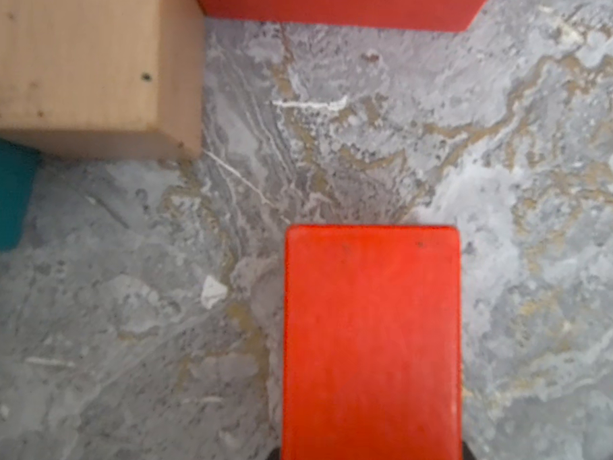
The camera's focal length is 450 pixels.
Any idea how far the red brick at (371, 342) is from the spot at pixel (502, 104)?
Approximately 6.2 centimeters
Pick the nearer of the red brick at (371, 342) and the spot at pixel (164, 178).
The red brick at (371, 342)
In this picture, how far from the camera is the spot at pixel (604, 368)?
Approximately 9.9 centimeters
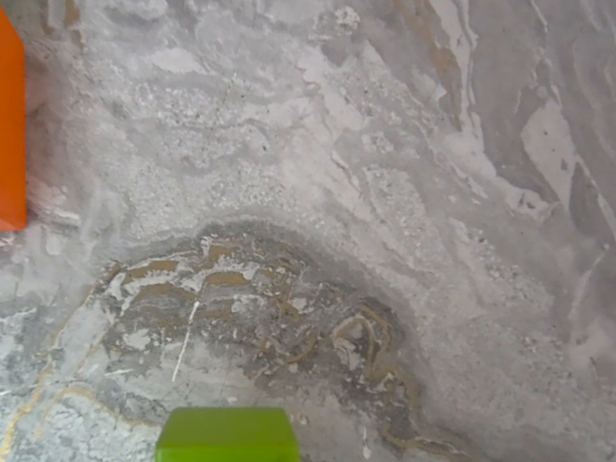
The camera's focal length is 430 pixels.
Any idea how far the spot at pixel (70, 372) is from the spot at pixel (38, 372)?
Approximately 1.0 centimeters
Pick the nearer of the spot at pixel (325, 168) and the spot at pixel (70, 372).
The spot at pixel (70, 372)
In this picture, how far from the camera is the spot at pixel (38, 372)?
Approximately 12.3 centimeters
